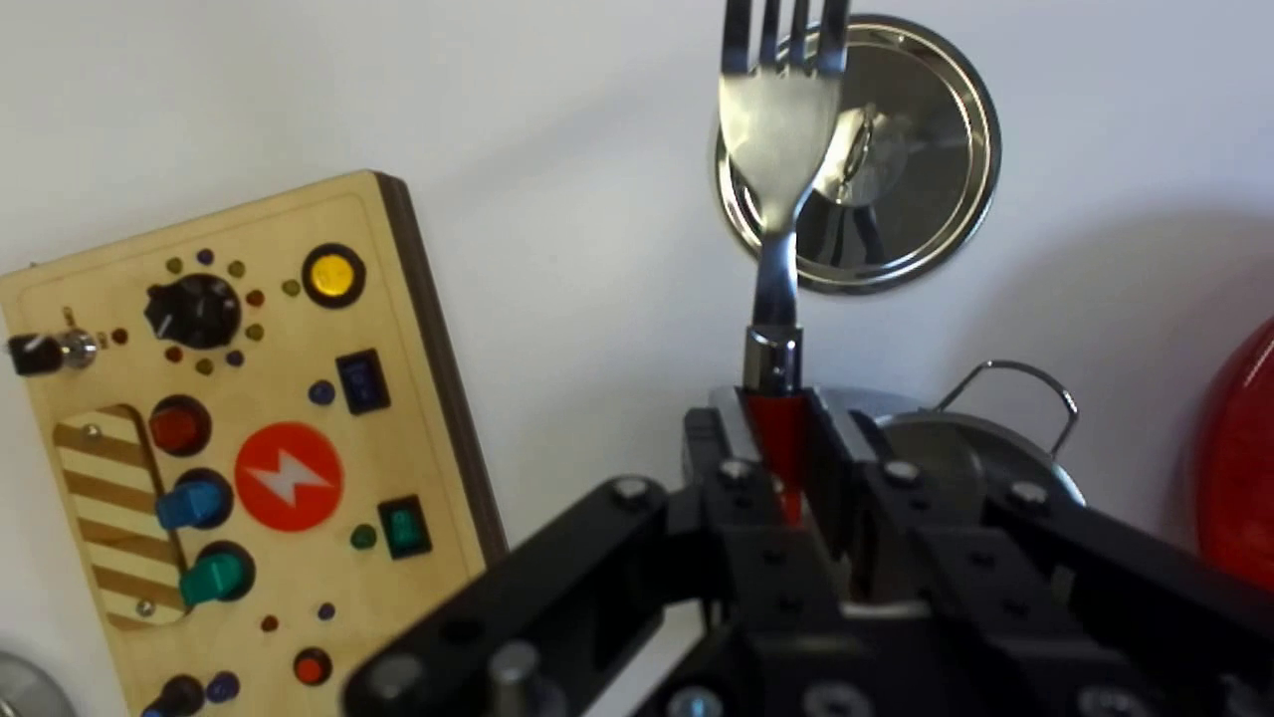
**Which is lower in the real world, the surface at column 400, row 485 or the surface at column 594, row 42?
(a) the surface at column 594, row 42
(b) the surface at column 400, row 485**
(a)

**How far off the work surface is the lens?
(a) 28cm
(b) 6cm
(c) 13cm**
(a)

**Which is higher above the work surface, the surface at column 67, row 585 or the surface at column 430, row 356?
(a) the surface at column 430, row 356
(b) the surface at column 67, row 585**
(a)

